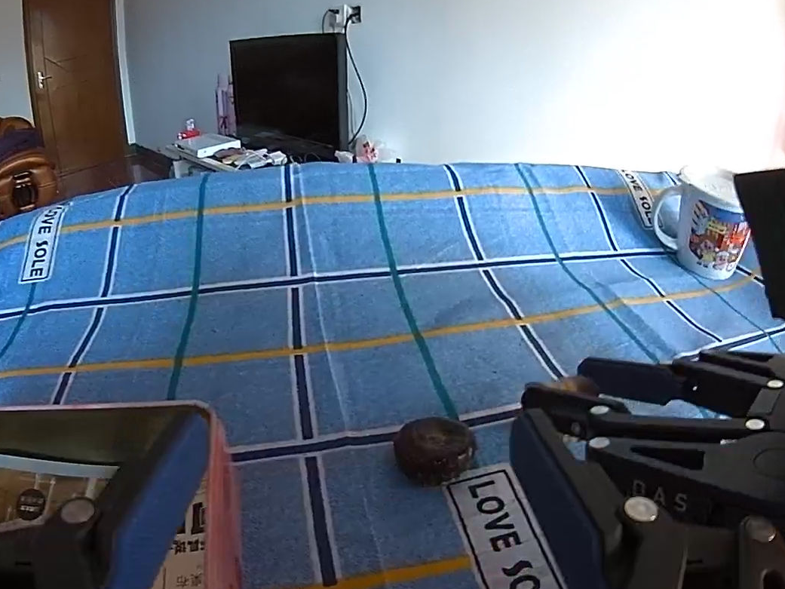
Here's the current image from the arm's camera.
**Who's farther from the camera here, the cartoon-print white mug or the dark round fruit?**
cartoon-print white mug

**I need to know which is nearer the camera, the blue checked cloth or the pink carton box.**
pink carton box

